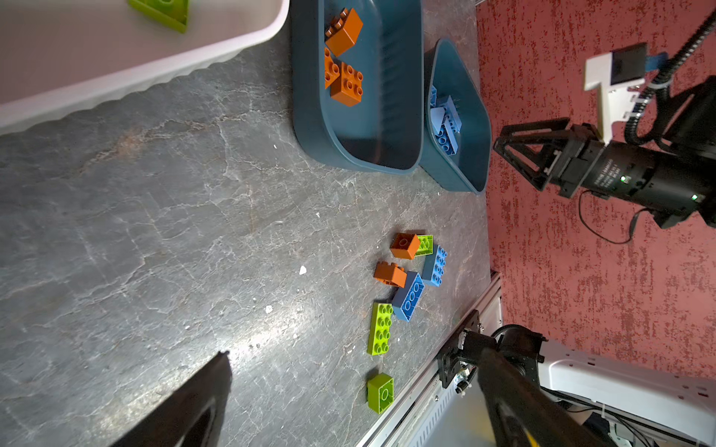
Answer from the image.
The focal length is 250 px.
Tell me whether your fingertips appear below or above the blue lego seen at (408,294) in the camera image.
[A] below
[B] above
A
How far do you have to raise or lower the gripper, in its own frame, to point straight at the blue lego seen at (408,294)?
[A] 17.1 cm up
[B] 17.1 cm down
B
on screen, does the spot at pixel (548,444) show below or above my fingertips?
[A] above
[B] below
B
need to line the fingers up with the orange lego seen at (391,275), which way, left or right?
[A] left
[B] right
B
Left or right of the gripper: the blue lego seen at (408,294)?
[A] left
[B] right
B
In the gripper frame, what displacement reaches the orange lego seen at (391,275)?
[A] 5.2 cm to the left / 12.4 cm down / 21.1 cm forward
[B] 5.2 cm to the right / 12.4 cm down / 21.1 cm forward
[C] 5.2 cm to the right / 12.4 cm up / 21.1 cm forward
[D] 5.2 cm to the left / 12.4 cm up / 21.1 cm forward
B
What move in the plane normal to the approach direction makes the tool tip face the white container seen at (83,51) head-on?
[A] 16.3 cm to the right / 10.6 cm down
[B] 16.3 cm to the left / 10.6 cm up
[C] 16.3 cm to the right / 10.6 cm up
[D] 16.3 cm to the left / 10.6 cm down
B
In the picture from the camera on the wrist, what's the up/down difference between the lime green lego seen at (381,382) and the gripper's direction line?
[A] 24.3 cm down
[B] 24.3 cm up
A
